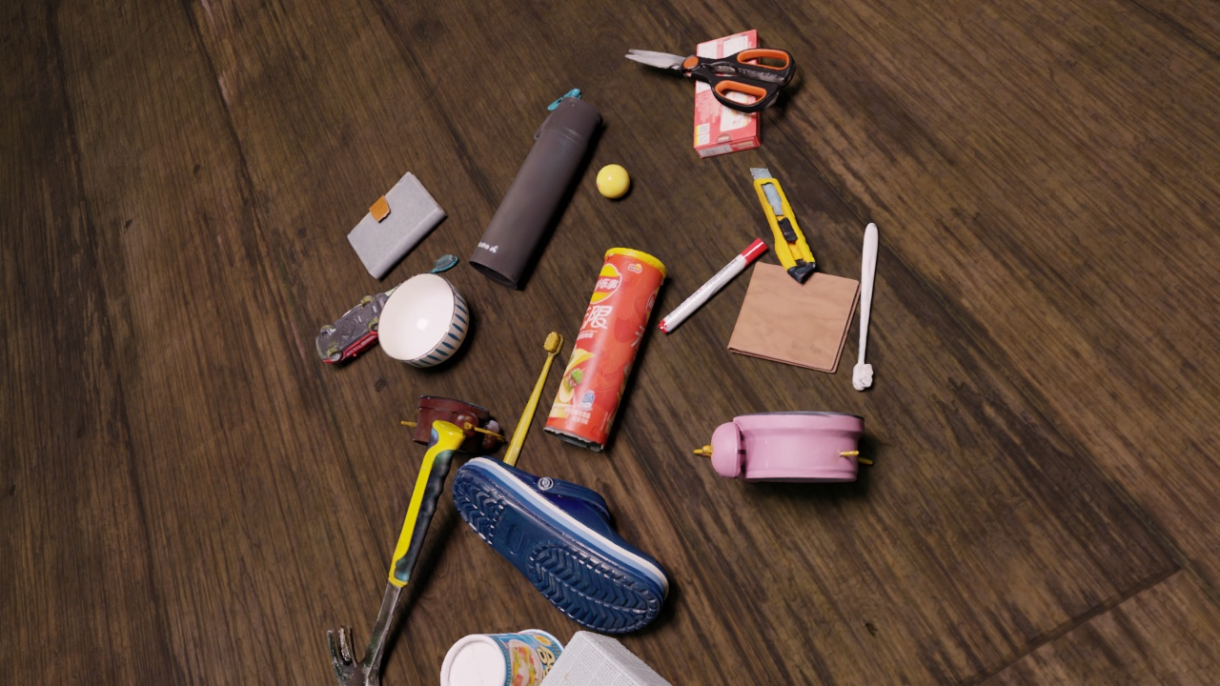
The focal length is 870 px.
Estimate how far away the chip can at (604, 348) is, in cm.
95.3
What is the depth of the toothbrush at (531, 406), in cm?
100.1
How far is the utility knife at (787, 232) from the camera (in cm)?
93.8
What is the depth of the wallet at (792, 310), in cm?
89.8
